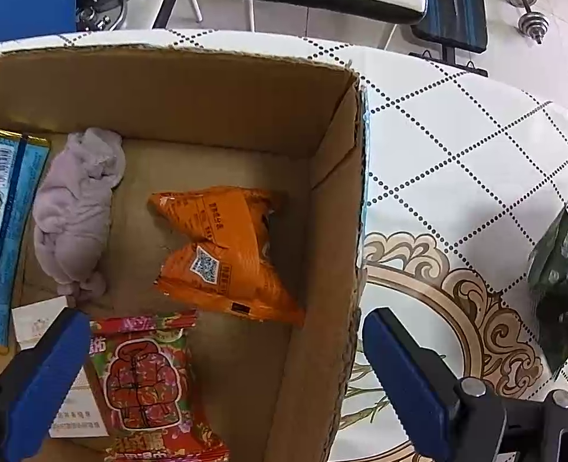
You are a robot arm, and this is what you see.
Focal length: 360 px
Pixel (504, 126) and pixel (307, 436) differ in depth, and the closer of them is pixel (307, 436).
From where the picture was taken, pixel (484, 370) is about 9.8 inches away.
Straight-line distance, pixel (232, 166) to pixel (484, 370): 10.0 inches.
From where the picture was taken, pixel (19, 188) is about 8.1 inches away.
The distance from the camera to pixel (232, 166) is 9.2 inches.
